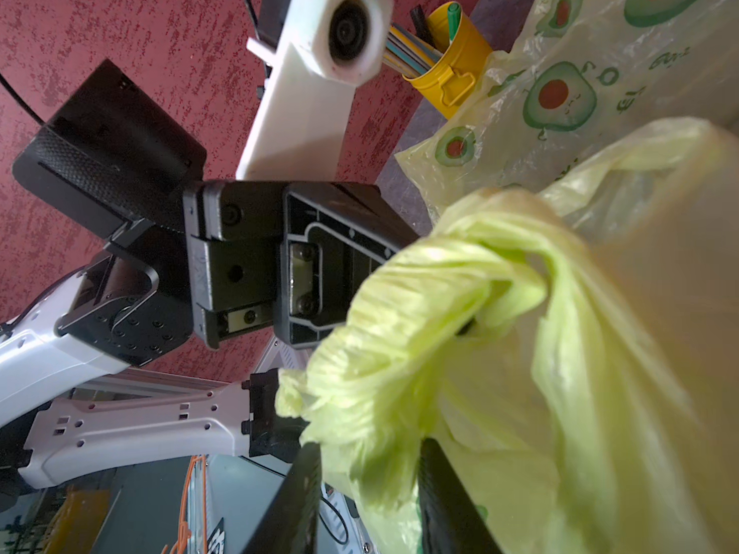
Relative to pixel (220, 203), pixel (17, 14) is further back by twenty-six centimetres.
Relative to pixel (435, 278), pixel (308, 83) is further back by seven centimetres.
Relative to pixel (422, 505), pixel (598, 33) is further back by twenty-two centimetres.
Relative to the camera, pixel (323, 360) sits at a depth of eight centimetres.
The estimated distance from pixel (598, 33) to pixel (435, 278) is thirty-seven centimetres.
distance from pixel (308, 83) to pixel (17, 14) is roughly fifty centimetres
